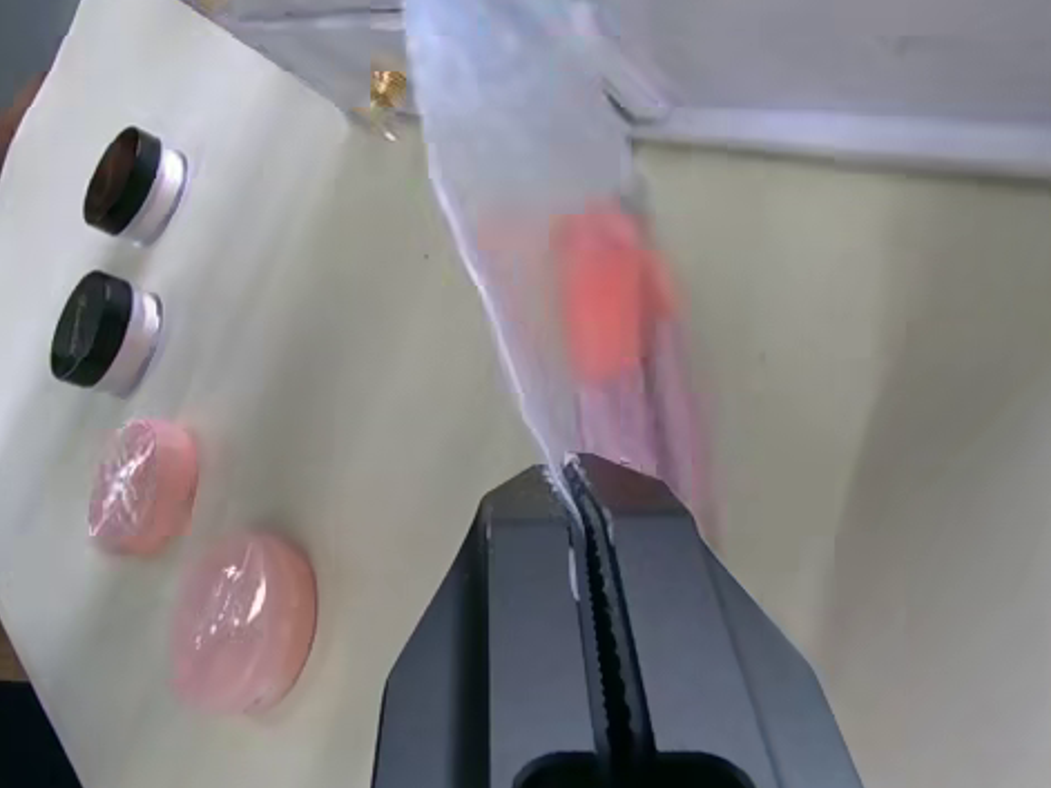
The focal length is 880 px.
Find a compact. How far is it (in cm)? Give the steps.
Position in the image: (108, 329)
Endpoints: (90, 386), (125, 282)
Apparent size = √((125 - 90)² + (386 - 282)²) = 110 px
True size ≈ 4.9 cm
Depth = focal length · true size / apparent size = 880 · 4.9 / 110 = 39.2 cm
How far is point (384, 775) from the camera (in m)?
0.060
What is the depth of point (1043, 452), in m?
0.143
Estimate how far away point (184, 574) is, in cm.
31.2
